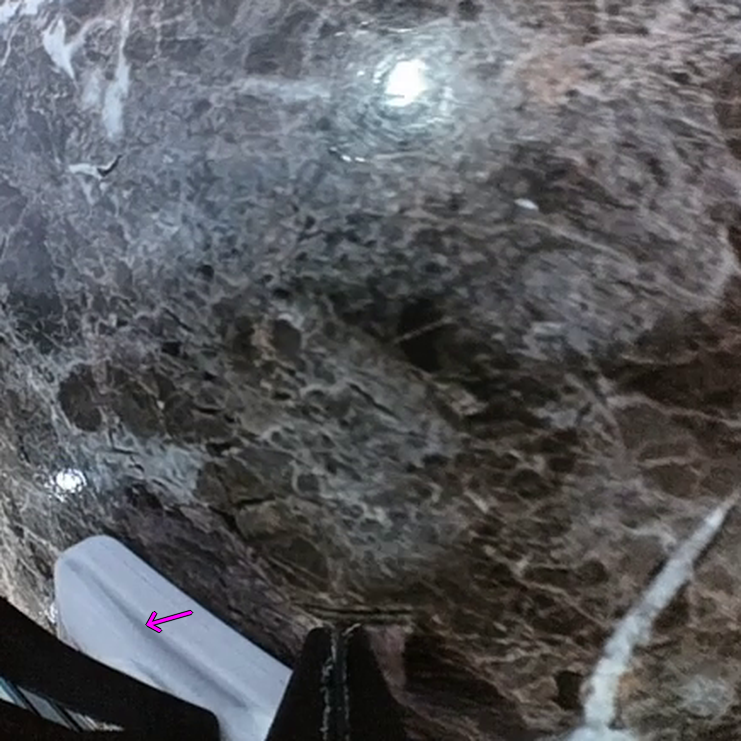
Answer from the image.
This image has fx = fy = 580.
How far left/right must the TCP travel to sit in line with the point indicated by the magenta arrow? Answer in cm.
Left: 3.9 cm.
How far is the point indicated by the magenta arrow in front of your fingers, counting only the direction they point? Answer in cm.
1.1 cm.
